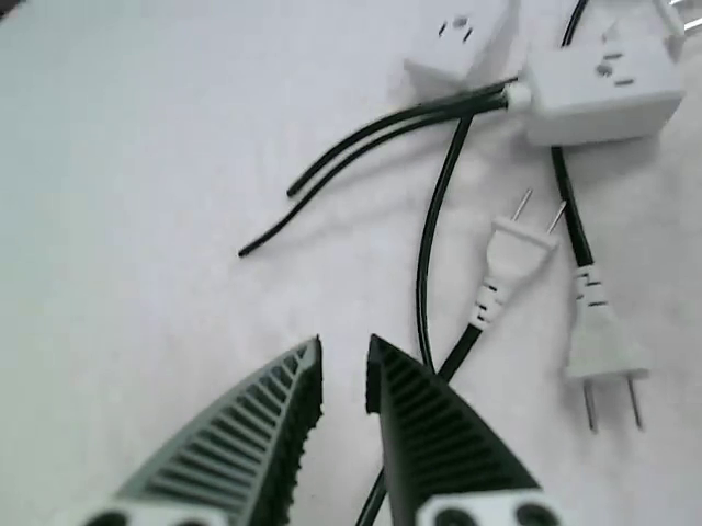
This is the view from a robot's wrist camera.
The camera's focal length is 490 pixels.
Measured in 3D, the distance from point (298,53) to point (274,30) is 2.8 cm.
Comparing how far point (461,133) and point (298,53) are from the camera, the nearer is point (461,133).
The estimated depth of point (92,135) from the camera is 32.7 cm.
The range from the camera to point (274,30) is 28.4 cm.
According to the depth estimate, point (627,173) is 18.5 cm from the camera.
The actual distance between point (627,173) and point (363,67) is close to 13.3 cm.
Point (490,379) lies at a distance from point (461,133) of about 10.2 cm.
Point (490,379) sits 18.4 cm from the camera.
